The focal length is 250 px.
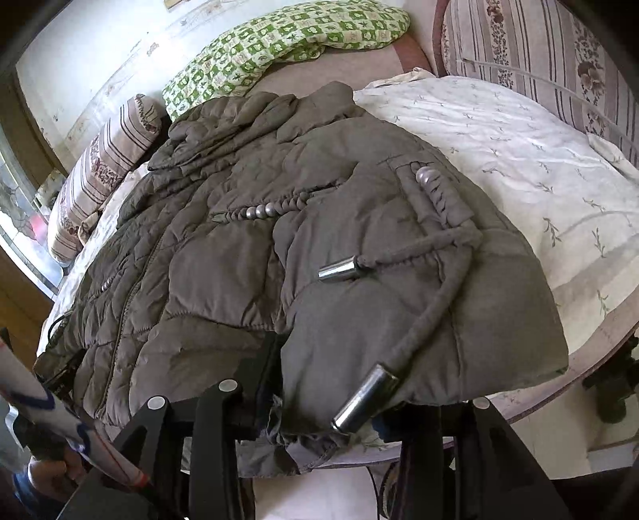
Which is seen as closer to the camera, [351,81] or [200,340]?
[200,340]

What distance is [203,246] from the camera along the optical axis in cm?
16.8

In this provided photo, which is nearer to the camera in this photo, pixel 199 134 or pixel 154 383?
pixel 154 383

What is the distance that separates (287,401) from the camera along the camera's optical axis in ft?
0.258

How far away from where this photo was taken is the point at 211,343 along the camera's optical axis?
121mm

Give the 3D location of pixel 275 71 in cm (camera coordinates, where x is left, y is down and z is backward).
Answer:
(11.0, -56.0, -49.5)

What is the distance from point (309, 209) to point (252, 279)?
57mm

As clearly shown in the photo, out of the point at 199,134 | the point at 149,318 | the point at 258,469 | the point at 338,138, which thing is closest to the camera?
the point at 258,469

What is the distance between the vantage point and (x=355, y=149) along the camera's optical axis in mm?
184

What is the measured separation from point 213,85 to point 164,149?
28.7 centimetres

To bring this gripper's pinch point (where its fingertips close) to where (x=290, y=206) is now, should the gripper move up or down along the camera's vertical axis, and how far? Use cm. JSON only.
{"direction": "up", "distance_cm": 8.6}

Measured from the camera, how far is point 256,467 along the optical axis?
0.289 ft

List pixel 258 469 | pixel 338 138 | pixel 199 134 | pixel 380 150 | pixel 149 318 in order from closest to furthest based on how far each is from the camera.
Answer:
pixel 258 469 → pixel 149 318 → pixel 380 150 → pixel 338 138 → pixel 199 134

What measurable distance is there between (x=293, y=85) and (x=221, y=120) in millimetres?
329

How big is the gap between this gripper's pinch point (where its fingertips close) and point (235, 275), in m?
0.063

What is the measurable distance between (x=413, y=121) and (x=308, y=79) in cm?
42.4

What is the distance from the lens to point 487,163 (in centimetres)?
16.6

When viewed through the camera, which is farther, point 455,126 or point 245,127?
point 245,127

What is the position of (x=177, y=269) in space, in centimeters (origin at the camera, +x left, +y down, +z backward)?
(10.4, -0.5, -16.3)

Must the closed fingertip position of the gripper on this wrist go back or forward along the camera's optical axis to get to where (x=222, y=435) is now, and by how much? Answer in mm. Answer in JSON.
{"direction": "back", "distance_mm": 77}

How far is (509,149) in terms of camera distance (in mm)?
173

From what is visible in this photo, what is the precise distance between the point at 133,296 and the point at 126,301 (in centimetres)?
1.1

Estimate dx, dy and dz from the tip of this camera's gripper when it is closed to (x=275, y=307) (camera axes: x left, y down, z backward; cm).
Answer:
(2.3, -1.9, -0.1)

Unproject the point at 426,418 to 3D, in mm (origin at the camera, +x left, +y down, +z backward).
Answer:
(-33, 42, -59)

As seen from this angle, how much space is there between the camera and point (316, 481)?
1.293ft

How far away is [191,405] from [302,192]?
0.152 meters

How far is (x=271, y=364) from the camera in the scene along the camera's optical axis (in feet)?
0.283
